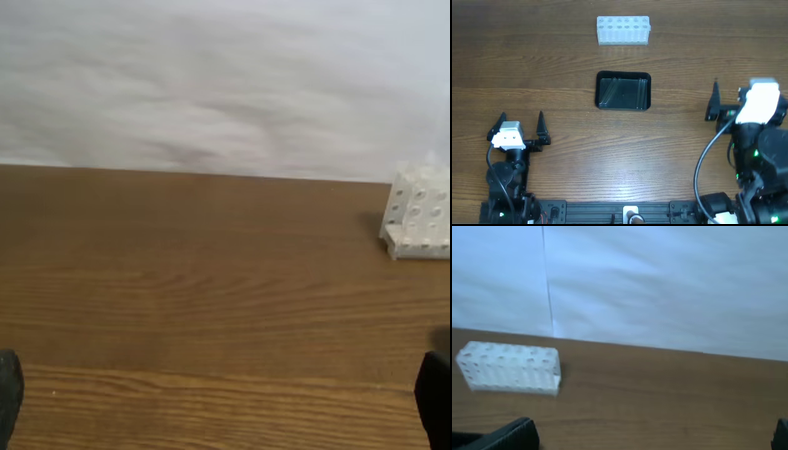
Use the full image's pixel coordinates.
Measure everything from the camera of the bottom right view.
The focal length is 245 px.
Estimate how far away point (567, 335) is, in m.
0.691
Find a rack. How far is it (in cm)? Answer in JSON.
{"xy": [509, 368], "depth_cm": 49.2}
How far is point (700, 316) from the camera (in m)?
0.664
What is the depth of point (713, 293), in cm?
62.1
